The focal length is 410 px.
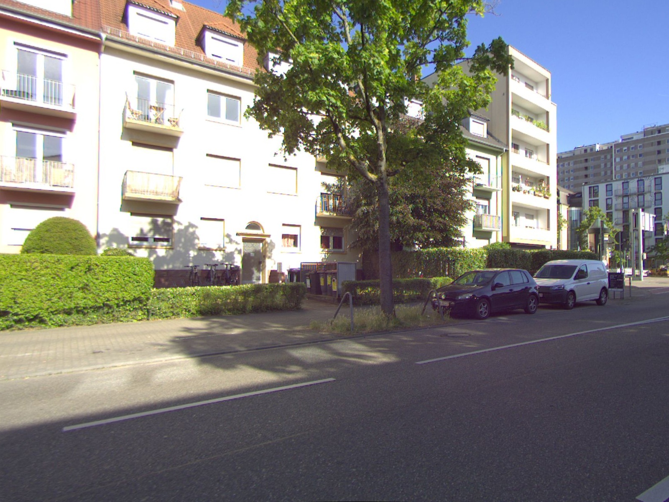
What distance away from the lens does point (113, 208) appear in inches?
709

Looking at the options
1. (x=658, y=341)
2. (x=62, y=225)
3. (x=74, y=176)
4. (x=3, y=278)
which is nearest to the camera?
(x=658, y=341)

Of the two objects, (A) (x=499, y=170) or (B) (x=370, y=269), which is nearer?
(B) (x=370, y=269)

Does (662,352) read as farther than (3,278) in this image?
No

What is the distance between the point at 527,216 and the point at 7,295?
35974mm

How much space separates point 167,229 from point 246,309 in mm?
7892

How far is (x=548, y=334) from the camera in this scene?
27.7ft

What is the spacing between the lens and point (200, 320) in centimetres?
1110

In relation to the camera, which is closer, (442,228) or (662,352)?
(662,352)

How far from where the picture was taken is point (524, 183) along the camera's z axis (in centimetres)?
3569

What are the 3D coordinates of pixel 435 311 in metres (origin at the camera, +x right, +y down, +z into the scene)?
(3.29, 1.86, 13.09)

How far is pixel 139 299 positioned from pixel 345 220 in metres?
14.2

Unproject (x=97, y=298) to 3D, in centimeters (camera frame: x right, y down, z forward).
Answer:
(-604, 117, 1096)

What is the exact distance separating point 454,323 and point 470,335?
6.99 feet

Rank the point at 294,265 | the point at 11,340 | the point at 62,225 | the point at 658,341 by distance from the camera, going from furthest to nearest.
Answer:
the point at 294,265 → the point at 62,225 → the point at 11,340 → the point at 658,341

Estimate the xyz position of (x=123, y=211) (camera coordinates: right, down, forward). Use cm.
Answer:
(-892, -164, 1818)

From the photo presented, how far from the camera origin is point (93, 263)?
10.8 m

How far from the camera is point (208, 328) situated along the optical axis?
10.2 metres

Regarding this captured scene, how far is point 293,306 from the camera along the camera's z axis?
14.3 m

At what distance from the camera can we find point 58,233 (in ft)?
48.9

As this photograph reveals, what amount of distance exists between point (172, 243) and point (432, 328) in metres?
13.6

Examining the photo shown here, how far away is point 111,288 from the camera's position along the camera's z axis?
1097 cm

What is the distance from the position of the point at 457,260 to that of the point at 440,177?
521 cm
